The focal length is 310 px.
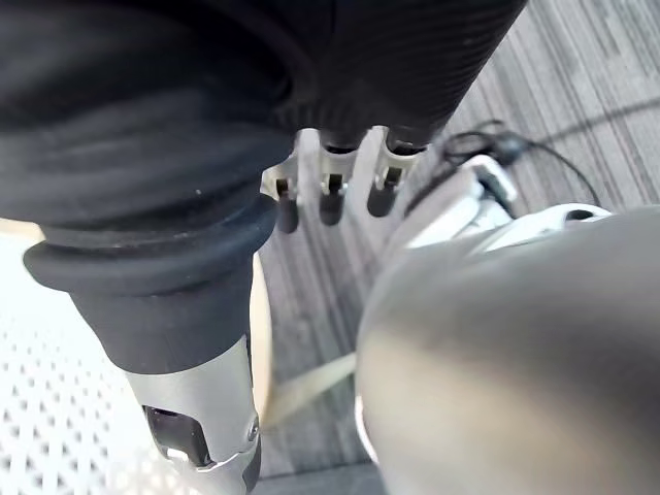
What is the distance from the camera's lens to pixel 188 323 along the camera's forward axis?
0.204ft

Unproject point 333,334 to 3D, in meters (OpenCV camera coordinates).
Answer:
(0.024, 0.149, 0.619)

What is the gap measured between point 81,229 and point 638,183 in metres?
0.677

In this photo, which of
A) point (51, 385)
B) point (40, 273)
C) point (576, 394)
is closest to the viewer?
point (40, 273)

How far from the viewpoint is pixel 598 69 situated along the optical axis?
1.641 ft

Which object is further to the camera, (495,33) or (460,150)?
(460,150)

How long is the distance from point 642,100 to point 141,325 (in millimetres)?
727

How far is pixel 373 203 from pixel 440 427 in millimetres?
135

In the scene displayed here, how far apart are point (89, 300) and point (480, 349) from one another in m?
0.116

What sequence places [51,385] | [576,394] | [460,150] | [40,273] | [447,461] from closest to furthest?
[40,273] → [576,394] → [447,461] → [51,385] → [460,150]

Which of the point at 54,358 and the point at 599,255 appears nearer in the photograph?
the point at 599,255

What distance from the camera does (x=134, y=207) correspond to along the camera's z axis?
49 mm

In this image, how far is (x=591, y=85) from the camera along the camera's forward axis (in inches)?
19.78

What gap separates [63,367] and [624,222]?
34.9cm

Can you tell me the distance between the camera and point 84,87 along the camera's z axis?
0.123 ft

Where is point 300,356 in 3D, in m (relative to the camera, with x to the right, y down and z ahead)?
(-0.042, 0.198, 0.640)

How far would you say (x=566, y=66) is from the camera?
518 millimetres

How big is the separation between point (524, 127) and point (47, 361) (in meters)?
0.700

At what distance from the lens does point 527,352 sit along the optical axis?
0.100m

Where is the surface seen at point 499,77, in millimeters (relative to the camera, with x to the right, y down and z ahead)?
(317, -324, 554)

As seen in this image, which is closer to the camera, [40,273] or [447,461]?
[40,273]

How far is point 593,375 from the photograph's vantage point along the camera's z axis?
0.085 metres

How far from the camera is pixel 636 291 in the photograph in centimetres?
8.6
